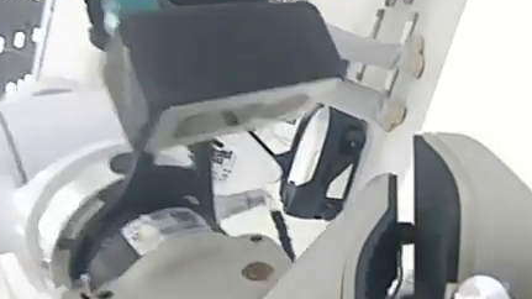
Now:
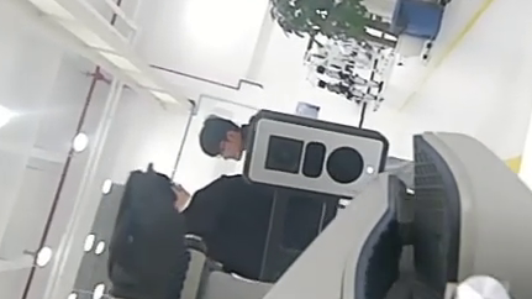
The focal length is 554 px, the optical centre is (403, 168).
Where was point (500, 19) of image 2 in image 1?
out of view
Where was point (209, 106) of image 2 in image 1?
out of view
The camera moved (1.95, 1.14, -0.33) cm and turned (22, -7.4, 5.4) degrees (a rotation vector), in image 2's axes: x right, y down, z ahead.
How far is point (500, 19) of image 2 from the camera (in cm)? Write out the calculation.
Same point in image 1: out of view, so can't triangulate
Depth by eye ~ 370.8 cm
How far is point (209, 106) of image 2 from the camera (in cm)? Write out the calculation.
Same point in image 1: out of view, so can't triangulate
Depth by eye ~ 703.0 cm
